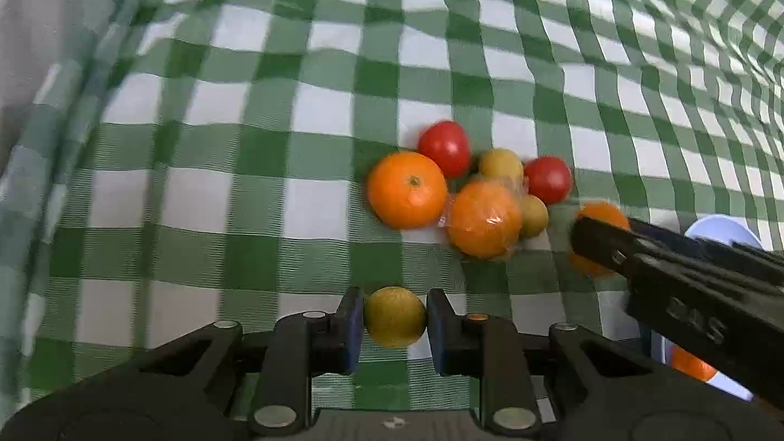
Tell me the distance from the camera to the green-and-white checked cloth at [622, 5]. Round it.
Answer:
About 0.35 m.
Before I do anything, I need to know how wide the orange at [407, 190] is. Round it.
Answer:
About 0.04 m.
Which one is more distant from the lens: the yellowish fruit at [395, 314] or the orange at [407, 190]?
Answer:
The orange.
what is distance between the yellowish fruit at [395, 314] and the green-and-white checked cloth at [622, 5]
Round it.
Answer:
About 0.41 m.
